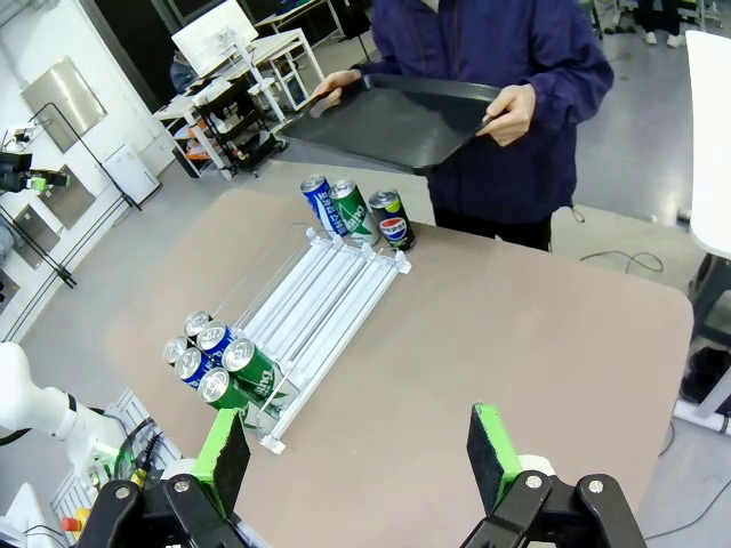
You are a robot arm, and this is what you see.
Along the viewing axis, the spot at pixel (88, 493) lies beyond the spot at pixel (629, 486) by 15 inches.
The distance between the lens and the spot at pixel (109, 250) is 130 inches.
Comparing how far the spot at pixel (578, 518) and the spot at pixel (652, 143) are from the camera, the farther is the spot at pixel (652, 143).
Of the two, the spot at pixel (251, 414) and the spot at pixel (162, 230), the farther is the spot at pixel (162, 230).
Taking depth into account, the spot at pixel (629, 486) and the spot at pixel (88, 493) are 44 inches apart.
